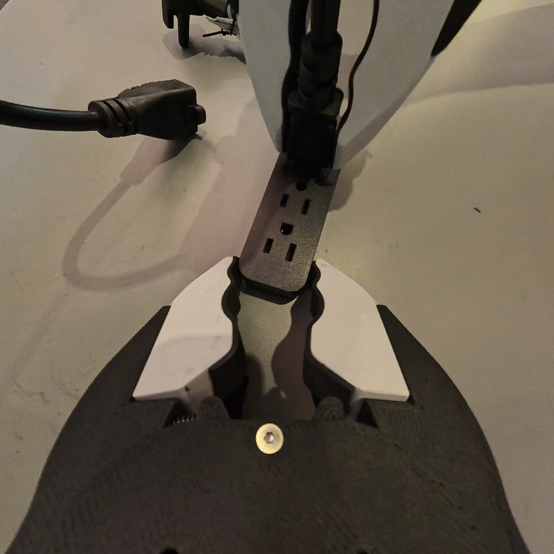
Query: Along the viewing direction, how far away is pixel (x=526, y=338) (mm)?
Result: Around 137mm.
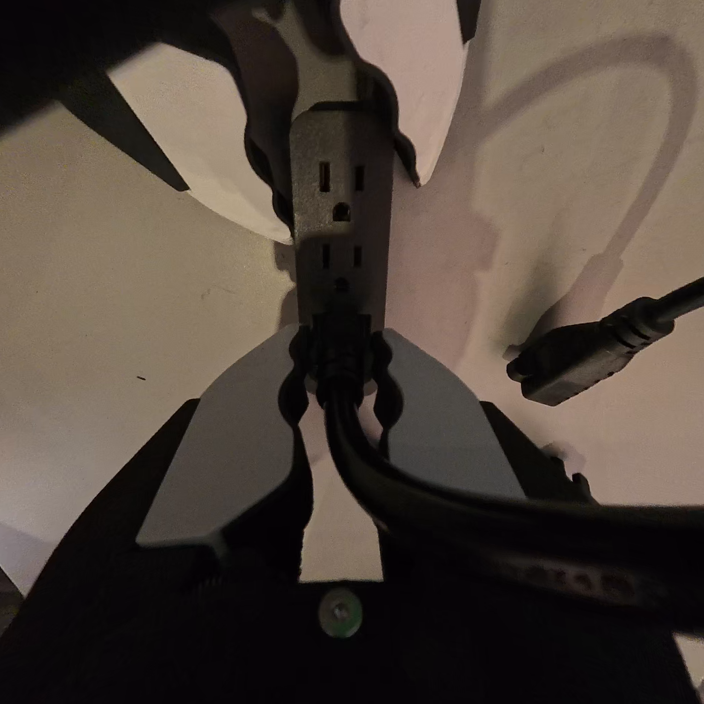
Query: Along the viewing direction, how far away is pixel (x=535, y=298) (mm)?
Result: Around 184mm.
